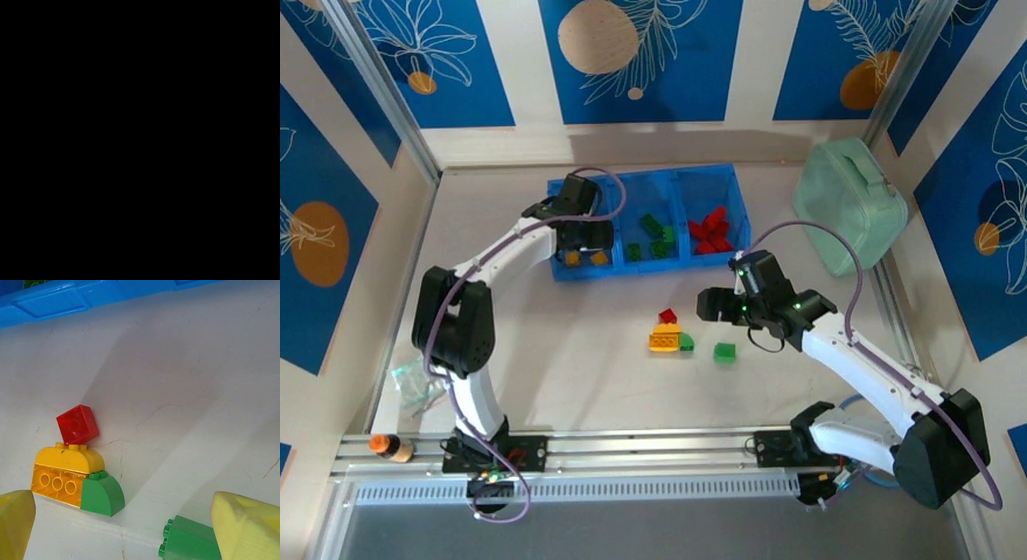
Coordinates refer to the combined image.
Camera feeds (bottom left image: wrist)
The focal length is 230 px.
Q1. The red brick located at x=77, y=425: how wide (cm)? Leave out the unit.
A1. 3.7

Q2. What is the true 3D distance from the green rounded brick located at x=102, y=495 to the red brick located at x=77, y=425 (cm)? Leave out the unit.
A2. 7.1

